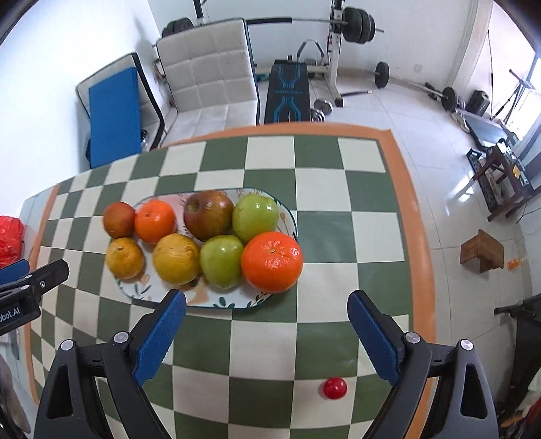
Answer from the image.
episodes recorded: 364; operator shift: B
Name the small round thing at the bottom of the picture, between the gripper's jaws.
A small red ball

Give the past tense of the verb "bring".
Brought

Is the small red ball @ [335, 388] in front of the oval patterned plate @ [155, 290], as seen from the camera?
yes

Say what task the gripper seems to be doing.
Picking up or placing fruit

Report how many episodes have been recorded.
364 episodes

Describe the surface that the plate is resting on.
A table with a checkered cloth

